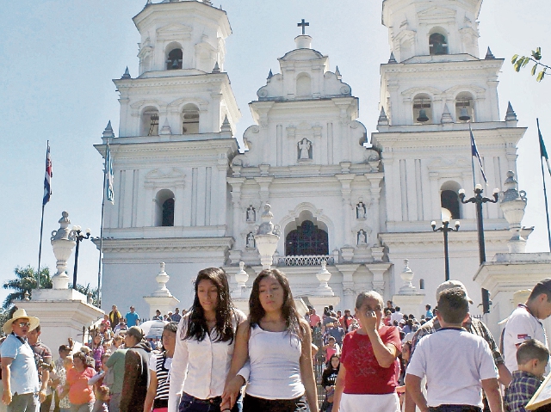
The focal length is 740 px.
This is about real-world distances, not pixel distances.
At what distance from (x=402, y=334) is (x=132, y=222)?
1950 centimetres

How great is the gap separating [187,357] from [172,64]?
31698 millimetres

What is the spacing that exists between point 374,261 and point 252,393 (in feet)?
85.3

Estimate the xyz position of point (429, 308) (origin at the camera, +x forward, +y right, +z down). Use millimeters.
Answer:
(20422, 4244, 2829)

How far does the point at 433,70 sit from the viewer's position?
33219mm

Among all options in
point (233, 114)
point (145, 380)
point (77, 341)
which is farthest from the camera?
point (233, 114)

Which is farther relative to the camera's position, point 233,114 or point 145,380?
point 233,114

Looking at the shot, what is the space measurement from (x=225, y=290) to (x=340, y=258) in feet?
84.8

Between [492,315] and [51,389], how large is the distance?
24.3ft

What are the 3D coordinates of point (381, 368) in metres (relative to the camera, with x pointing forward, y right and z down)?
(5.93, 0.85, 1.31)

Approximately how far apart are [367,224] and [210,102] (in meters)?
9.24

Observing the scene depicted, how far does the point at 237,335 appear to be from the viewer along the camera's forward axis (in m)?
5.41

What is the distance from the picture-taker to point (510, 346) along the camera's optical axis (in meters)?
6.42

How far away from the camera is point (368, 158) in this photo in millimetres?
32781

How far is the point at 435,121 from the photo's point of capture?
32.8 m

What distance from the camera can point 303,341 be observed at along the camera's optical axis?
5.45 m

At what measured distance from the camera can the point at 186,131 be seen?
35.8m

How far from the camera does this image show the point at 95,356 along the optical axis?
14461mm

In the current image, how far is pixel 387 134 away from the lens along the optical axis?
3184cm

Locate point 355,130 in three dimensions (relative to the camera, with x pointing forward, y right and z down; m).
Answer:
(33.22, 3.62, -3.40)

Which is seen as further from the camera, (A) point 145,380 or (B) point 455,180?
(B) point 455,180

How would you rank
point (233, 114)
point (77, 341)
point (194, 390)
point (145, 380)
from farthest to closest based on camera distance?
point (233, 114)
point (77, 341)
point (145, 380)
point (194, 390)

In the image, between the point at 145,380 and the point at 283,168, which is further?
the point at 283,168
